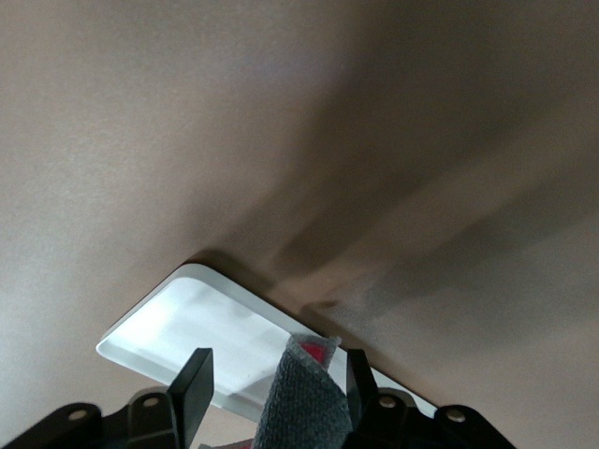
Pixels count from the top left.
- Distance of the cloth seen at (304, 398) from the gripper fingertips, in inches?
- 1.2 inches
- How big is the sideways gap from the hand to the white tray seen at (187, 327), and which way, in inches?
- left by 2.0 inches
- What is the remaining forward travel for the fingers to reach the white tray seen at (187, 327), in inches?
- 1.0 inches
